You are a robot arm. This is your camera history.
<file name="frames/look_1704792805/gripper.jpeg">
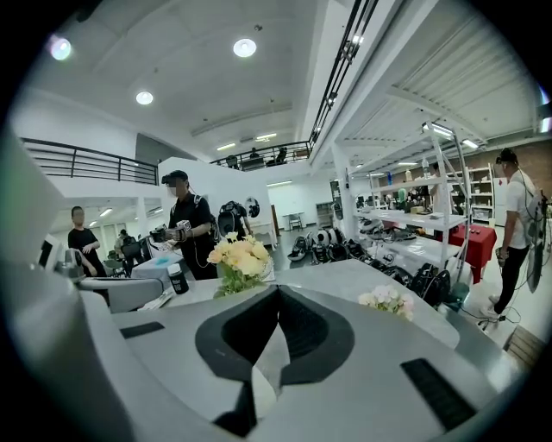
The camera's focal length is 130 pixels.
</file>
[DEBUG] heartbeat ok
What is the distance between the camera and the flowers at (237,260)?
~0.27 metres
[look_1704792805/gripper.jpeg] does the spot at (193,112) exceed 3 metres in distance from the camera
yep
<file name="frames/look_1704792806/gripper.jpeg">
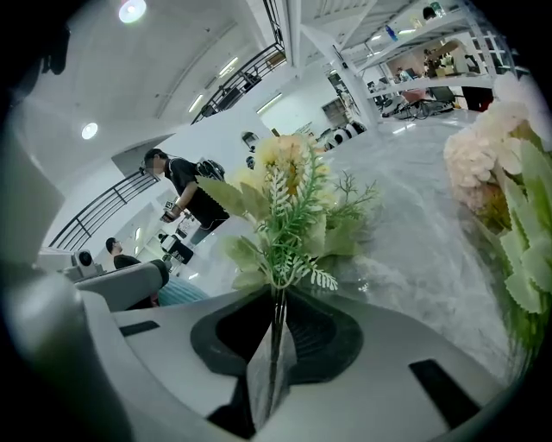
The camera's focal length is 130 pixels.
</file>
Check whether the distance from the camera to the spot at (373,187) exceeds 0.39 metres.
nope
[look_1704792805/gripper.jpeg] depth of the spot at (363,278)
~0.49 metres
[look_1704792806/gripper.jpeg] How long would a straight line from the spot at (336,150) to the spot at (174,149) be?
~4.49 metres
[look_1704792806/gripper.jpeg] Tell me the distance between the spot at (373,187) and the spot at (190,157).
~4.25 metres
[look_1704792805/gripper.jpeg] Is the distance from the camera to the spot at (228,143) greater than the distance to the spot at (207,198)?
yep
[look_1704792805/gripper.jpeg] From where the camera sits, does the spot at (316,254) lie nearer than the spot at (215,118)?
yep
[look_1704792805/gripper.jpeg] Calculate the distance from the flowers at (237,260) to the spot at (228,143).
~8.92 metres
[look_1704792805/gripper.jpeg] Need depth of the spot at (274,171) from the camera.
~5.00 metres
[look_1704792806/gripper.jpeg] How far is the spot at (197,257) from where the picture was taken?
~0.50 metres
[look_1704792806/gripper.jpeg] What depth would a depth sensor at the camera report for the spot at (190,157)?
~3.00 metres
